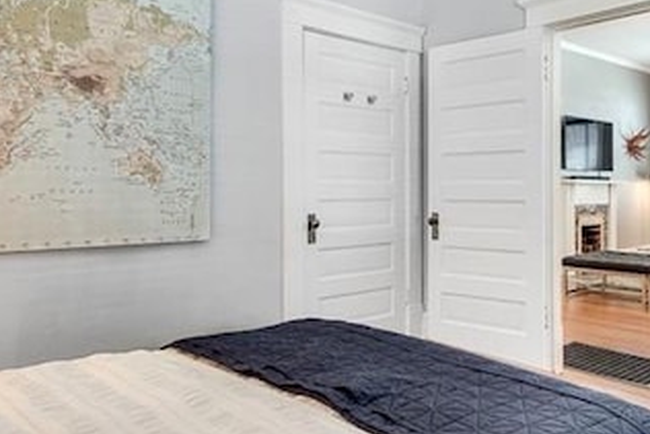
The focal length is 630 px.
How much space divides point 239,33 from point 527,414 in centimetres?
254

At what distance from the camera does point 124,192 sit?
114 inches

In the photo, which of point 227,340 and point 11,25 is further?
point 11,25

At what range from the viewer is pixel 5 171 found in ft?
8.59

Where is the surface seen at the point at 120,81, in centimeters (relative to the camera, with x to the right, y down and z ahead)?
(-86, -59, 286)

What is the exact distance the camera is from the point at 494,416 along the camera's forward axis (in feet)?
4.14

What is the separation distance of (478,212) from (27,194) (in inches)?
89.1

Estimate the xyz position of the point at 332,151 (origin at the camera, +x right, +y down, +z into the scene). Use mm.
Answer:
(58, -383, 3636)

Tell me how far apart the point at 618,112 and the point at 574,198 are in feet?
4.86

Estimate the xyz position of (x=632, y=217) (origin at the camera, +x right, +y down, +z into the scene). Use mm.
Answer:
(3855, 7, 7366)

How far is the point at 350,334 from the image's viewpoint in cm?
209

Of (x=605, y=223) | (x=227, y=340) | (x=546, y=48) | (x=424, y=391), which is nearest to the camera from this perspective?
(x=424, y=391)

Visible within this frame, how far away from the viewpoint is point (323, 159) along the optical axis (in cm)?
360

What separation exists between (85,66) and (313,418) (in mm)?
2013

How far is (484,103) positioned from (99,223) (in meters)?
2.12

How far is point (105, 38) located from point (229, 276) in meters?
1.24

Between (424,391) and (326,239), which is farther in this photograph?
(326,239)

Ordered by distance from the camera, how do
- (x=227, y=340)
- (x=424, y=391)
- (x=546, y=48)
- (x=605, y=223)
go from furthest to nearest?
(x=605, y=223)
(x=546, y=48)
(x=227, y=340)
(x=424, y=391)

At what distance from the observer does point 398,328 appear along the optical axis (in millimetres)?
3971

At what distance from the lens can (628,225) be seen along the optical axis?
7.34 meters

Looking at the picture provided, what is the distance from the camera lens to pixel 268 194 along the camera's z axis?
338 cm

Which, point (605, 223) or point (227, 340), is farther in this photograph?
point (605, 223)

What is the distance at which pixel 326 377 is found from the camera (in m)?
1.60
